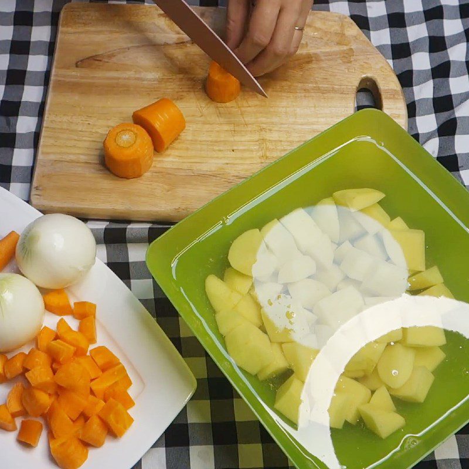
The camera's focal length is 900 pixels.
Measured point to point, the potato chunk at (x=289, y=398) and the carrot at (x=128, y=150) are 305 millimetres apart.
Based on the photo, the length of the diced carrot cube at (x=59, y=421) is estimated at 34 millimetres.
Physically, the potato chunk at (x=289, y=398) is about 40 millimetres in length.
In reality, the peeled onion at (x=55, y=251) is 73 millimetres wide.
The diced carrot cube at (x=59, y=421) is approximately 21 millimetres in width.
